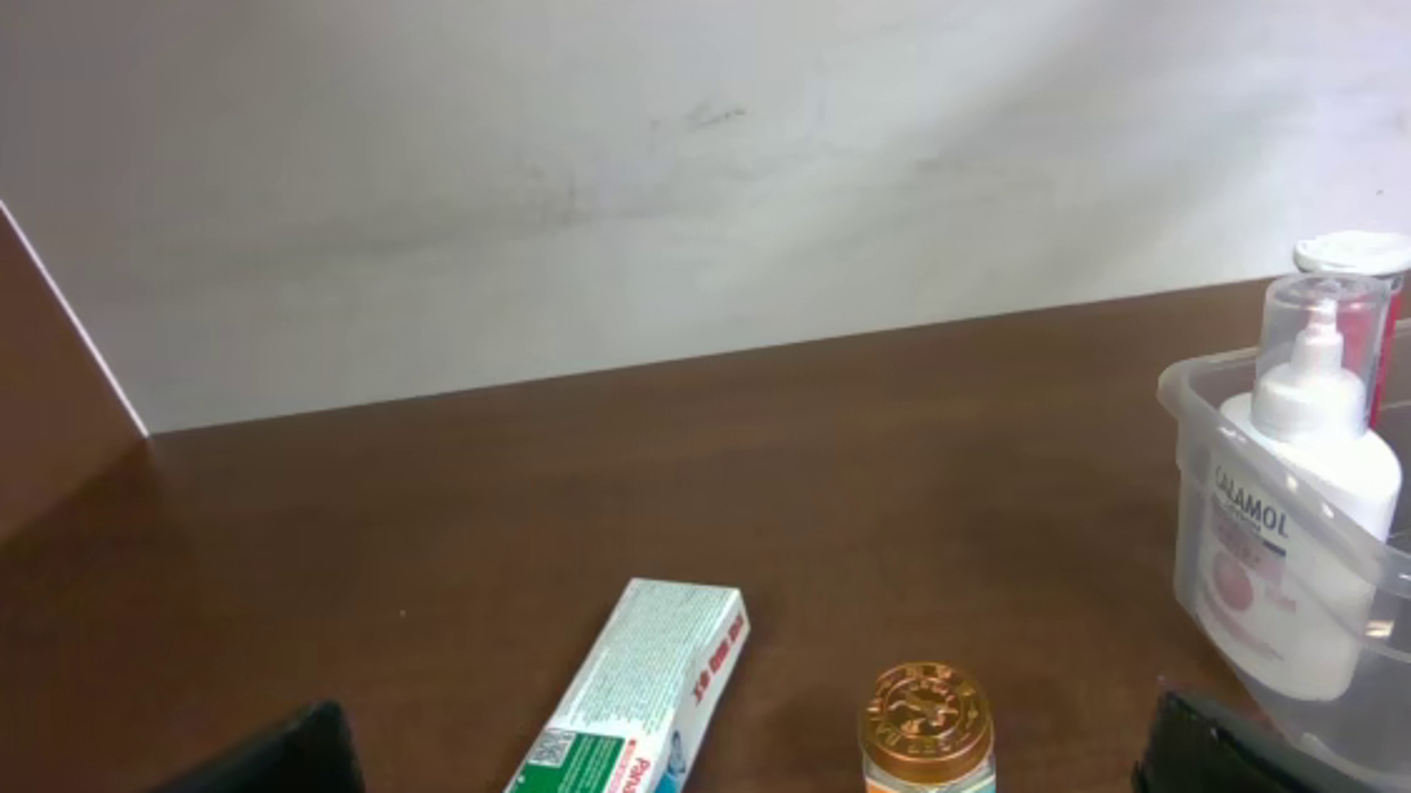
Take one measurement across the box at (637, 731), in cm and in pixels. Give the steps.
Real size ≈ 5.4 cm
Opposite edges: (561, 700), (697, 756)
Apparent size = √((697 − 561)² + (756 − 700)²) = 147 px
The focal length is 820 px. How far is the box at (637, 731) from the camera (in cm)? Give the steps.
Depth = focal length × real size ÷ apparent size = 820 × 5.4 ÷ 147 = 30.1 cm
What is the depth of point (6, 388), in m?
0.582
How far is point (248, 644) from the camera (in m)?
0.411
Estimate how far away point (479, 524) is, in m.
0.476
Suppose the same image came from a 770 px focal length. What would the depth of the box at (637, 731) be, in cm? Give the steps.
Depth = focal length × real size ÷ apparent size = 770 × 5.4 ÷ 147 = 28.3 cm
